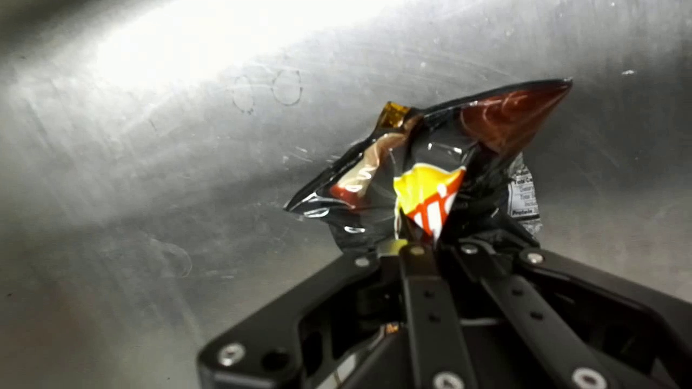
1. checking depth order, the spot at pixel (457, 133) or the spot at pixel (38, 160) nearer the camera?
spot at pixel (457, 133)
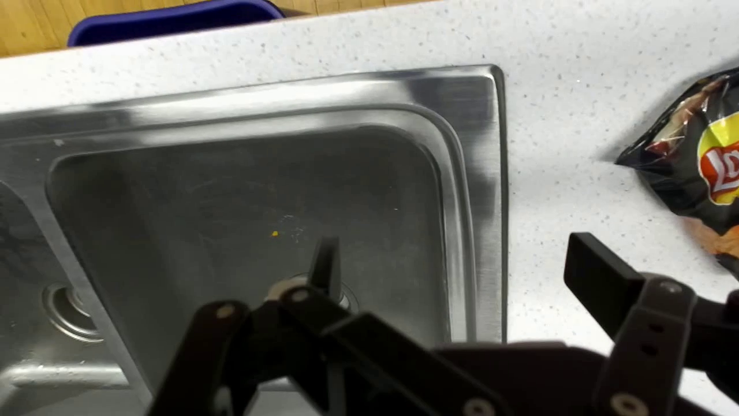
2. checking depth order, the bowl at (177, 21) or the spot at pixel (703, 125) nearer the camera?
spot at pixel (703, 125)
